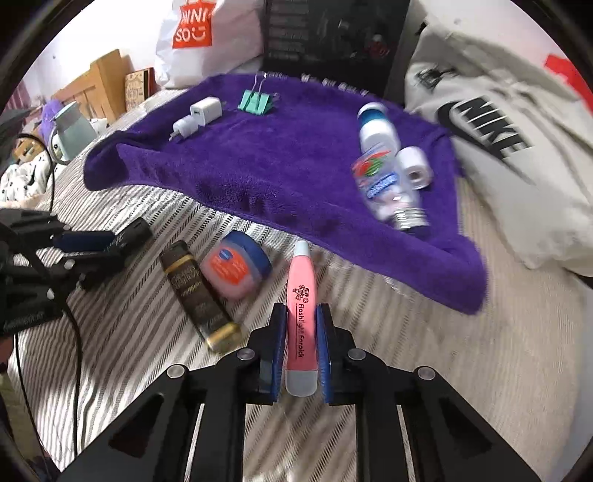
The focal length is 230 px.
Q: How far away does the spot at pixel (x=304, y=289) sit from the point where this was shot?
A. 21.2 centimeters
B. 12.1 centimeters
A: B.
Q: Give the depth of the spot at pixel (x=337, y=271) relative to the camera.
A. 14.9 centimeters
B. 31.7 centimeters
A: A.
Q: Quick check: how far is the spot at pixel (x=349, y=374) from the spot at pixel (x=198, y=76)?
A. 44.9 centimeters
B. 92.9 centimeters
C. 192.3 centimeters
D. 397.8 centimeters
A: A.
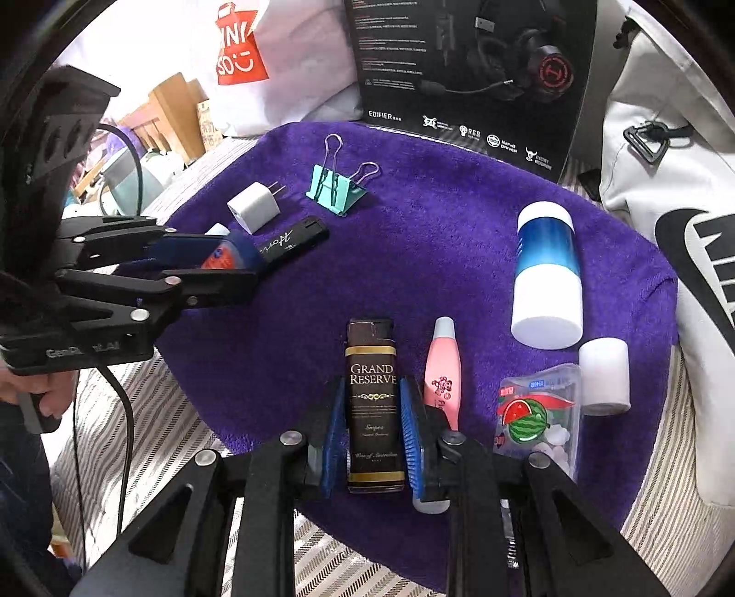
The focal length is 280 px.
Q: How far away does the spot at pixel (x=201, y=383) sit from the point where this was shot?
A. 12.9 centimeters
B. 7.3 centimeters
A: A.
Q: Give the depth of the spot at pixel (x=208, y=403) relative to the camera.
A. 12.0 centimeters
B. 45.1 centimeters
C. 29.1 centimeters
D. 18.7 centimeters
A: A.
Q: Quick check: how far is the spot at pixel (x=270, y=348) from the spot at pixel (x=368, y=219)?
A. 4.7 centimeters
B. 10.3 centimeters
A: B.
